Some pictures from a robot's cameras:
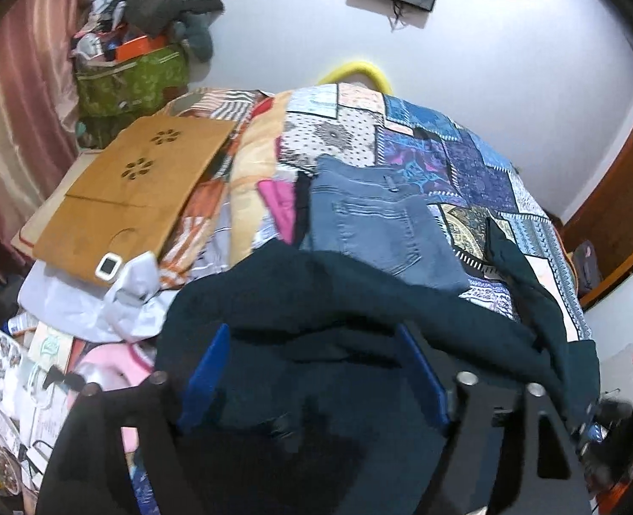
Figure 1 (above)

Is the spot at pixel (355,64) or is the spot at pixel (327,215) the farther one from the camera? the spot at pixel (355,64)
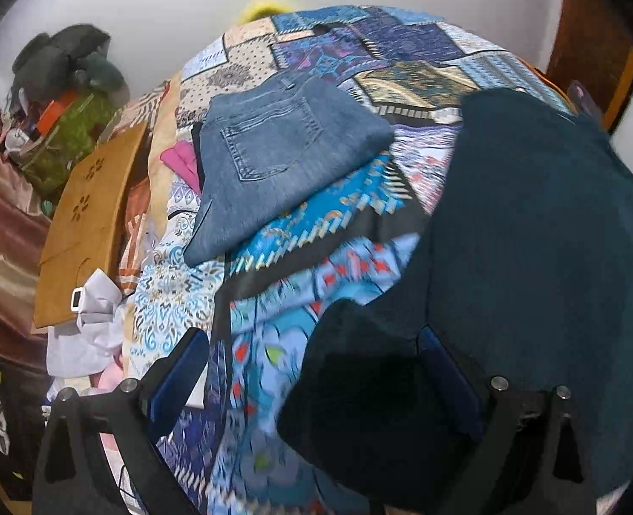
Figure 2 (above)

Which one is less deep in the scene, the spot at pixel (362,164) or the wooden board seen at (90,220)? the spot at pixel (362,164)
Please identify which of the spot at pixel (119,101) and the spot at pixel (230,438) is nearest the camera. the spot at pixel (230,438)
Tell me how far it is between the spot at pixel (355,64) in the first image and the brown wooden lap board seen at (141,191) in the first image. 125.9 centimetres
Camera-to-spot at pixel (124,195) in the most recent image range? 41.3 centimetres
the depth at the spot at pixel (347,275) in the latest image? 16.1 centimetres
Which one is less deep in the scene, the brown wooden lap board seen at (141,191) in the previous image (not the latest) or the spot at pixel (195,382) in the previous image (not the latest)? the spot at pixel (195,382) in the previous image (not the latest)
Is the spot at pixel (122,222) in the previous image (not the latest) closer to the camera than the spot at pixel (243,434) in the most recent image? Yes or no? no
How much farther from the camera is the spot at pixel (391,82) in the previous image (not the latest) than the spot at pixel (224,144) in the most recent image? 87.4 centimetres
